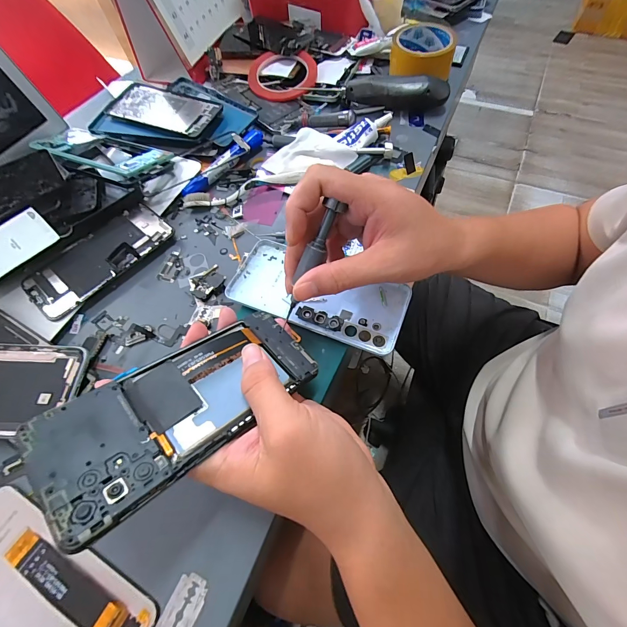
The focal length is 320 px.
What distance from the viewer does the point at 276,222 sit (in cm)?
36.8

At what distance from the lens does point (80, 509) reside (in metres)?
0.16

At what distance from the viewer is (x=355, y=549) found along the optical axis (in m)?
0.19

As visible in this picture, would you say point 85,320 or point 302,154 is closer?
point 85,320

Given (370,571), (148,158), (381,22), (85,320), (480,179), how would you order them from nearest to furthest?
(370,571)
(85,320)
(148,158)
(381,22)
(480,179)

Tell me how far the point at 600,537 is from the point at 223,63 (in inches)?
28.21

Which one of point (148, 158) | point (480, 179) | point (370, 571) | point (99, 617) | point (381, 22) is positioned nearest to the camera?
point (370, 571)

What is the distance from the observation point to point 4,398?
281mm

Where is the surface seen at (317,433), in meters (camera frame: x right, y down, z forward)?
(0.003, 0.067, 0.186)

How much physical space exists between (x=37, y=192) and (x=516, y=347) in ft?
2.02

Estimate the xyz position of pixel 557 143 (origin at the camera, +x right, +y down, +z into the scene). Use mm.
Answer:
(1129, -788, 1354)

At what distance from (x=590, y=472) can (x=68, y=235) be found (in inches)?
19.89

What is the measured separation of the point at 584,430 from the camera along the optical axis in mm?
234

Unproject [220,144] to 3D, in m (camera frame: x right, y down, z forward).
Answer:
(-0.125, -0.232, 0.428)

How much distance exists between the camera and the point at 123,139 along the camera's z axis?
434mm

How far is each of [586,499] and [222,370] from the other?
0.26 m

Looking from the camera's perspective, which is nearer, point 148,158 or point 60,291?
point 60,291

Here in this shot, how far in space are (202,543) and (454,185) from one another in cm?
147.2

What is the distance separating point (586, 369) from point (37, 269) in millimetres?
524

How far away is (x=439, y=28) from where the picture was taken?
1.454 ft

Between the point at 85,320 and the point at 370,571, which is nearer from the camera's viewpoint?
the point at 370,571

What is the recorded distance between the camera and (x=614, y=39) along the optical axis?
1631mm

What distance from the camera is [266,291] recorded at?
12.16 inches
